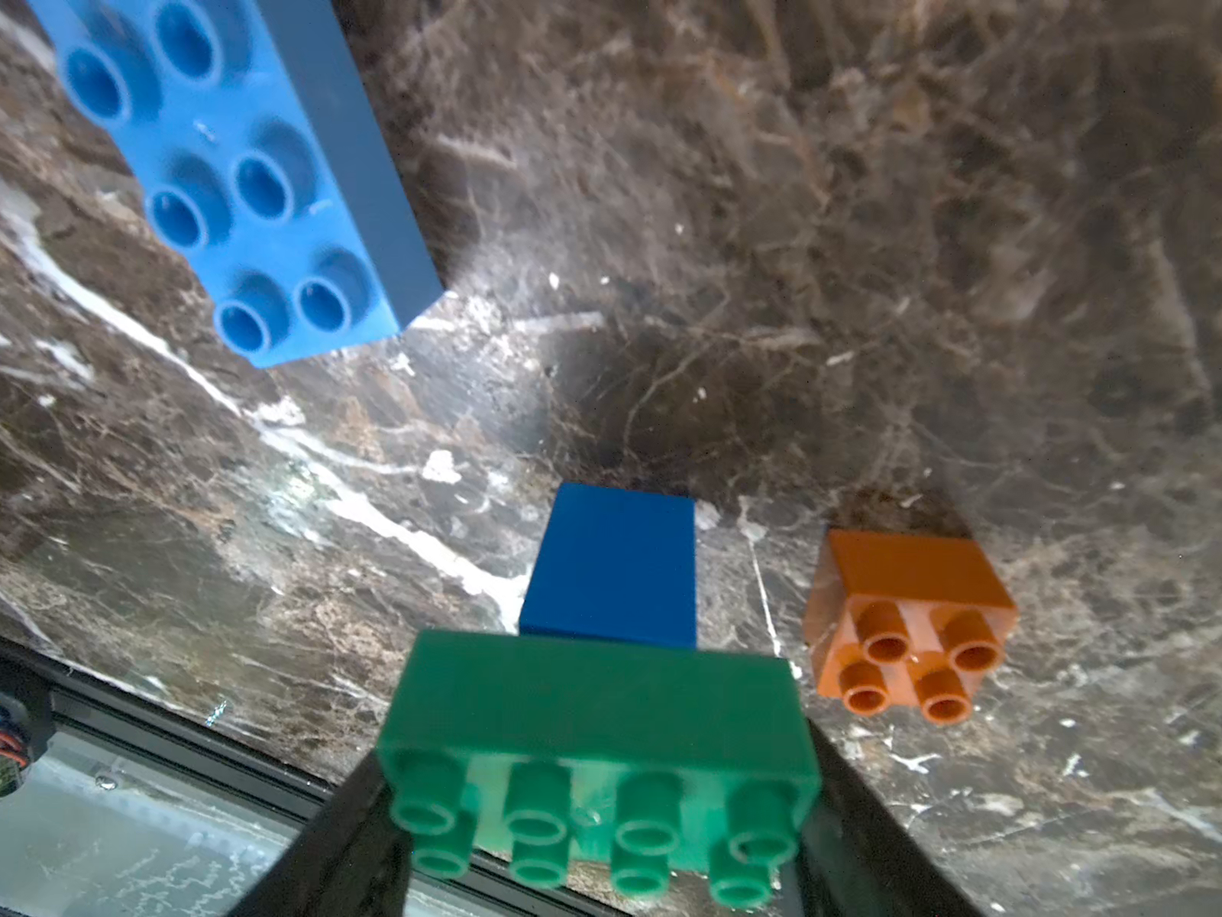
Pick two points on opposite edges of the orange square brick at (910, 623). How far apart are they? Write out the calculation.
Physical span: about 3.6 cm
Edge pixels: (900, 705), (921, 536)
Apparent span = sqrt((921 - 900)^2 + (705 - 536)^2) = 170 px
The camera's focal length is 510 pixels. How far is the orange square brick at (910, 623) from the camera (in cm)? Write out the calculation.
Depth = focal length * physical span / apparent span = 510 * 3.6 / 170 = 10.8 cm
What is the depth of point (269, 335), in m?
0.084
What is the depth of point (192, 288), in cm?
10.9
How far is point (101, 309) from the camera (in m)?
0.115
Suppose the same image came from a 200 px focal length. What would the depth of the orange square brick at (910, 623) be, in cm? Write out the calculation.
Depth = focal length * physical span / apparent span = 200 * 3.6 / 170 = 4.2 cm
